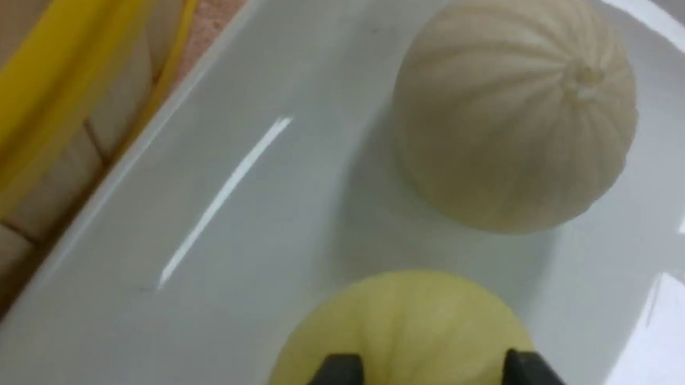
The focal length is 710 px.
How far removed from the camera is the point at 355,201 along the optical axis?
0.154 metres

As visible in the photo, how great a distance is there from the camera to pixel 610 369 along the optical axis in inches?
6.48

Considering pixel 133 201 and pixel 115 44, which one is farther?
pixel 133 201

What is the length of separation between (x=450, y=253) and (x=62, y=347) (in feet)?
0.264

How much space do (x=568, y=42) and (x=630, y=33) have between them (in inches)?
2.19

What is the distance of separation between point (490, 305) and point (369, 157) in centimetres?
4.6

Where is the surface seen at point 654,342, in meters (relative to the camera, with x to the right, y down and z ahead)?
(0.077, 0.037, 0.169)

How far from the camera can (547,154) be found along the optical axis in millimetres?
128

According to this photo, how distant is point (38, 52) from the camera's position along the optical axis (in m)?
0.088

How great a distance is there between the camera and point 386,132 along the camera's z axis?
0.158 m

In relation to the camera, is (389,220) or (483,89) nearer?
(483,89)

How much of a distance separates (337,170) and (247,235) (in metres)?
0.024

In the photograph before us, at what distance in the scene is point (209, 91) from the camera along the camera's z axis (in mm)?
137

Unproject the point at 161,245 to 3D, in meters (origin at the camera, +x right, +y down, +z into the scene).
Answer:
(-0.034, 0.010, 0.136)

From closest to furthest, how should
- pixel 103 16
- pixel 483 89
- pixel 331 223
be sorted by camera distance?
pixel 103 16 → pixel 483 89 → pixel 331 223

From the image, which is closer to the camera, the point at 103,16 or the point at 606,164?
the point at 103,16

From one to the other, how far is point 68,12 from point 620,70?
0.098 meters

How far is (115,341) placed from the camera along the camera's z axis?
132 mm

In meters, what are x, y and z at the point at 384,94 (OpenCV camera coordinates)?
(0.009, -0.022, 0.159)

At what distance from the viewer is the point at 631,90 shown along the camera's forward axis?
13.8cm

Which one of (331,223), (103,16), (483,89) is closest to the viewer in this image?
(103,16)

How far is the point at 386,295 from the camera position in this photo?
127mm

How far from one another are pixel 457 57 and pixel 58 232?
3.11 inches
